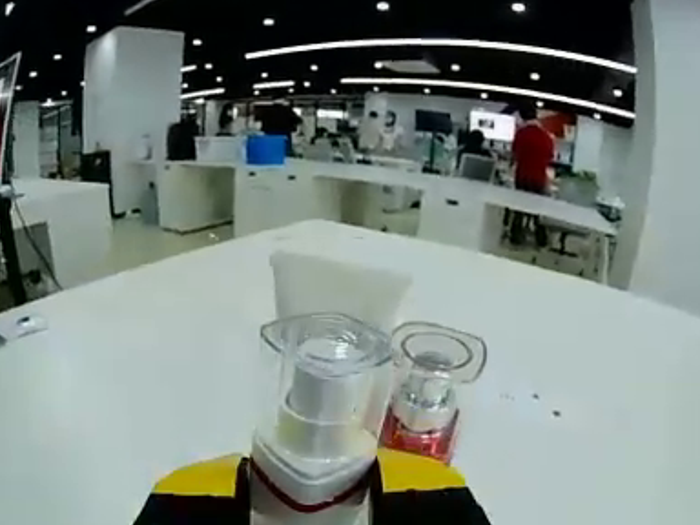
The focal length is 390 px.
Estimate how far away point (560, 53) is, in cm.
334.1
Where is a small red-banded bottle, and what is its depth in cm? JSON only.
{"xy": [427, 394], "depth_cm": 13.5}
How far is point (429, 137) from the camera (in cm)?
533.8
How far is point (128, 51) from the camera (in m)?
3.788
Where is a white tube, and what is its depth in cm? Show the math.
Location: (336, 288)
Edges: (274, 282), (402, 301)
Apparent size = √((402 − 274)² + (301 − 282)²) = 129 px
True size ≈ 5.5 cm
Depth = focal length × true size ÷ apparent size = 390 × 5.5 ÷ 129 = 16.6 cm
